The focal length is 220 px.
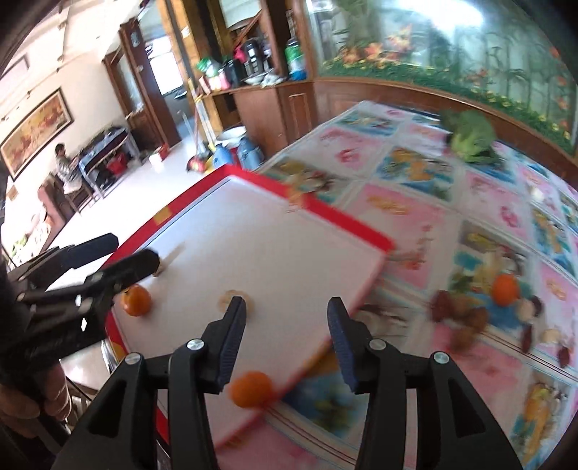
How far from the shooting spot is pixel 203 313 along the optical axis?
0.193m

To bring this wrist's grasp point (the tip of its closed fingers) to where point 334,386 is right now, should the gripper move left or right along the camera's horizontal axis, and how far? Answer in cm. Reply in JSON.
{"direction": "right", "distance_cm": 3.6}

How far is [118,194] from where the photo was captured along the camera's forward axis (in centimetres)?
233.8

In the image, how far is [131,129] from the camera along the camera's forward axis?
10.189 feet

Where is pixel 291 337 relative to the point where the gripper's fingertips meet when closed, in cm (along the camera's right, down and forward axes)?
(0.3, 4.0, 4.2)

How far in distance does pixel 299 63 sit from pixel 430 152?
3.947 ft

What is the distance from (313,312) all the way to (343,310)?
86mm

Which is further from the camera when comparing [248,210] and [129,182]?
[129,182]

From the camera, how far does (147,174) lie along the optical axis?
246.5cm

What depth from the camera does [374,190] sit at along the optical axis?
0.278 metres

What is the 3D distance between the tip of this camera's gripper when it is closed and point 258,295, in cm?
7.6

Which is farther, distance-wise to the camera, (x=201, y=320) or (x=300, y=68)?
(x=300, y=68)

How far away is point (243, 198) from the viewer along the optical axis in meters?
0.292

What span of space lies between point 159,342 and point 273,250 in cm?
15.3

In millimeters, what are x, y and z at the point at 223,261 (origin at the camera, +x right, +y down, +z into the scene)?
(-68, 18, 231)

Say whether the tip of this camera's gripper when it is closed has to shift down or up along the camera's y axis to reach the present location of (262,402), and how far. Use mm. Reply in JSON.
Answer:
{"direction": "down", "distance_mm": 71}

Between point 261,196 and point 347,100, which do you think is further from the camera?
point 347,100

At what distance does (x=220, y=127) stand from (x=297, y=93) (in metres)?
0.935

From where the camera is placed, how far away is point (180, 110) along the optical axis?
3183 mm

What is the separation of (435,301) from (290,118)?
57.92 inches

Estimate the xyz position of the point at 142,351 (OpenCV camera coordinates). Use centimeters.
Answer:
(-14.7, 11.0, 17.2)

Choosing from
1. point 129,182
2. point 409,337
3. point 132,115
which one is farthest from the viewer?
point 132,115

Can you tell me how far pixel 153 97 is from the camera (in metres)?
2.354

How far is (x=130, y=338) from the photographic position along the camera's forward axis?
0.598 ft

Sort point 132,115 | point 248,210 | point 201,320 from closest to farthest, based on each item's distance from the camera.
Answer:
point 201,320
point 248,210
point 132,115

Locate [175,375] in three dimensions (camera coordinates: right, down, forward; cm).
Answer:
(-3.7, 4.3, 5.7)

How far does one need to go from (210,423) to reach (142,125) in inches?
168.31
